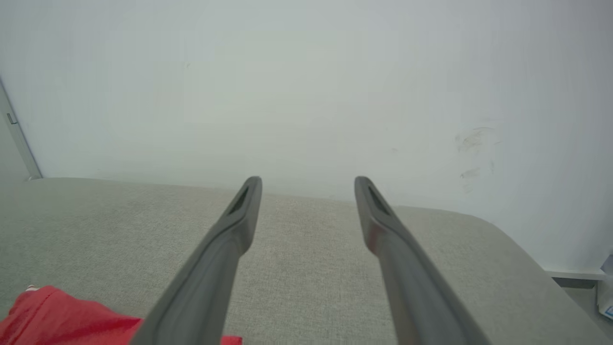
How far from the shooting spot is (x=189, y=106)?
0.619 meters

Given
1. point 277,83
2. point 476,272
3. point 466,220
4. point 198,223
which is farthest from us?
point 277,83

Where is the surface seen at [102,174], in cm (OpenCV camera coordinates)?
(-66.7, 1.3, 75.4)

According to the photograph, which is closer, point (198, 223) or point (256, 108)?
point (198, 223)

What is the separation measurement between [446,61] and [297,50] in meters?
0.337

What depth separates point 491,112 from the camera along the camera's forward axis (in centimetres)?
54.2

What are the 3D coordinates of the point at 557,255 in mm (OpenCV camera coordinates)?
(754, 252, 658)

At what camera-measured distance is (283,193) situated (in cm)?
67.9

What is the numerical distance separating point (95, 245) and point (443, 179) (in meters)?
0.734

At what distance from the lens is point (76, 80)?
0.636m

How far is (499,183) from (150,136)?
0.972 m

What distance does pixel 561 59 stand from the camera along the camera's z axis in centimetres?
48.2

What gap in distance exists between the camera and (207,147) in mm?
656

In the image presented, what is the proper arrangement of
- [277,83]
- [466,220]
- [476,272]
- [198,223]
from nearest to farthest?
[476,272]
[198,223]
[466,220]
[277,83]

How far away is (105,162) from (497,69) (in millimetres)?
1115

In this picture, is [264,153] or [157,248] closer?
[157,248]

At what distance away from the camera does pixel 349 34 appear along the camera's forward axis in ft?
1.688

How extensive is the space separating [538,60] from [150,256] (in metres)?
0.828

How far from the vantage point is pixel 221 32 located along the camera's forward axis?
54.3 cm

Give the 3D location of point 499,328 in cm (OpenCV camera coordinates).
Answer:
(21.3, 17.2, 24.3)

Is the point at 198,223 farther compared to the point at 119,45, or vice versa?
the point at 119,45

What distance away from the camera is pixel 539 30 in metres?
0.469

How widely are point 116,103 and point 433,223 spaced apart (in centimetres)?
85.2
